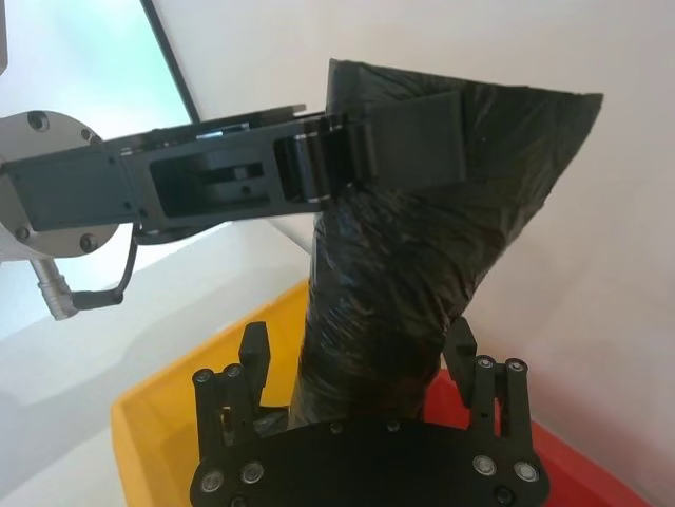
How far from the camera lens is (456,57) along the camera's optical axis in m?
0.248

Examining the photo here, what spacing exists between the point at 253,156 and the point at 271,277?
1.800 ft

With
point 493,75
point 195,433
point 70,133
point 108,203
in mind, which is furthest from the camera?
point 195,433

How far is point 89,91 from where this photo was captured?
755 millimetres

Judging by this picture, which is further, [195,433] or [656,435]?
[195,433]

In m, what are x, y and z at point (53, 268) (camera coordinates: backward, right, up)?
(-0.191, -0.133, -0.007)

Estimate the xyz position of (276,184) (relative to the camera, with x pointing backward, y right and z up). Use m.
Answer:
(-0.090, -0.014, 0.015)

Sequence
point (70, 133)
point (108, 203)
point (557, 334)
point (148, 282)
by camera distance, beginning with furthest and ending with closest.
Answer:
point (148, 282), point (557, 334), point (70, 133), point (108, 203)

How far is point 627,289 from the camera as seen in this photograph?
0.724 feet

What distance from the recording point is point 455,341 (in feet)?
0.515

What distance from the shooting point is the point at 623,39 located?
168 mm

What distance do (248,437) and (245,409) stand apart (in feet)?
0.038

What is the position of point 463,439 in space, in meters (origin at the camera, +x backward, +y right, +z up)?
(-0.110, 0.033, -0.050)

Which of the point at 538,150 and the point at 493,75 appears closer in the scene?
the point at 538,150

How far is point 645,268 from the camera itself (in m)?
0.206

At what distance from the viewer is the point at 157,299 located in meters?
0.657

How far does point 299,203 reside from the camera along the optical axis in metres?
0.091

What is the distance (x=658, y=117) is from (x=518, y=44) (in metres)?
0.076

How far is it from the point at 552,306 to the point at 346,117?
0.238 meters

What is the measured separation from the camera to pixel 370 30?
0.981 feet

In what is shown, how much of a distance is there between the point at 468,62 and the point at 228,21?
38.5cm

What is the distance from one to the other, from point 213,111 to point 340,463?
2.457ft

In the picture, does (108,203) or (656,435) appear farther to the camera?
(656,435)
